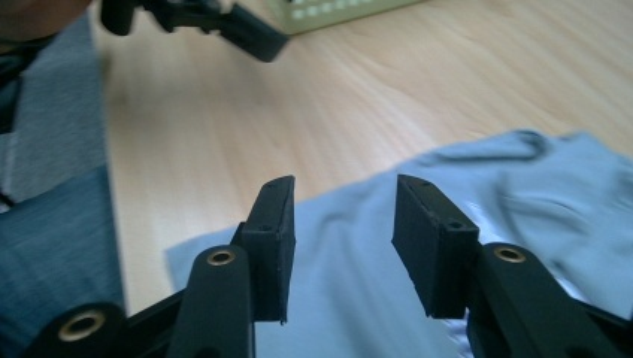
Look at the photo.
Query: Give the depth of the shirt at (538, 194) relative to the camera. [mm] A rough figure will do.
Result: The shirt at (538, 194) sits about 206 millimeters away.
Query: the depth at the spot at pixel (94, 327) (mm)? A rough figure will do.
Result: Depth: 55 millimeters.
Query: How far is the spot at pixel (497, 114) from me, looking through this camera (mm)? A rough figure will do.
Result: It's about 275 millimeters away.
Query: How far does the camera sit from the spot at pixel (603, 139) (mm)? A rough figure will do.
Result: Close to 261 millimeters.
Query: Say which is nearer to the lens: the spot at pixel (145, 218) or the spot at pixel (527, 20).
Result: The spot at pixel (145, 218) is nearer.
Query: How far from the camera would you say the spot at pixel (512, 279) is (mm)? A rough figure will do.
Result: Roughly 60 millimeters from the viewpoint.
Query: Please tell me the depth of the spot at pixel (184, 203) as seen from the camera. [mm] A rough figure will do.
Result: 228 millimeters from the camera.
